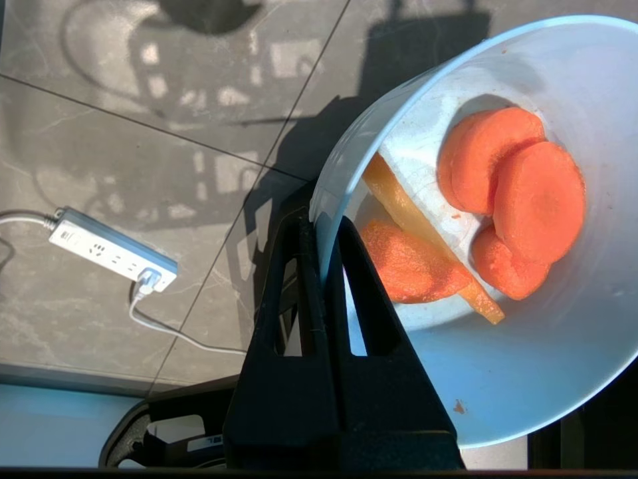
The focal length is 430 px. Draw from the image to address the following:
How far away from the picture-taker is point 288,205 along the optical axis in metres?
0.65

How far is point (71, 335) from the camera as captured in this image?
0.79 meters

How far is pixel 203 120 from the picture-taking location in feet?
1.95

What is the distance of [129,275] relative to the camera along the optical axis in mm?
693

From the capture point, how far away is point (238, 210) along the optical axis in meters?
0.70

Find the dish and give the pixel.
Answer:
(549, 372)

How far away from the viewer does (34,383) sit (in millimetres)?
854

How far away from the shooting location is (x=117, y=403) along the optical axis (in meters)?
0.92

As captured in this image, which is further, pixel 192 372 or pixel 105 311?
pixel 192 372

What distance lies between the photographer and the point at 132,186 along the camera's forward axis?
0.63 metres

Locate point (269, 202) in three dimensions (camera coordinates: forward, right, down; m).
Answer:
(0.710, -0.087, -0.060)

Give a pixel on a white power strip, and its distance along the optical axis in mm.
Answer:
[113,252], 660 mm

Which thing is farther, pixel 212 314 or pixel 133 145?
pixel 212 314

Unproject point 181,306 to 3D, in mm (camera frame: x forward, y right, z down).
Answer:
(807, -271, 129)

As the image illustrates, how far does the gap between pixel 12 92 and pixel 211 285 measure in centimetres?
43.6

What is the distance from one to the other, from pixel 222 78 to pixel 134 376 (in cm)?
68.7

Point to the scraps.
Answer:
(518, 200)

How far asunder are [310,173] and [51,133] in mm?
376

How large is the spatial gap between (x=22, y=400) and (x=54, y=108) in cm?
61.9

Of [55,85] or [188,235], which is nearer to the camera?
[55,85]
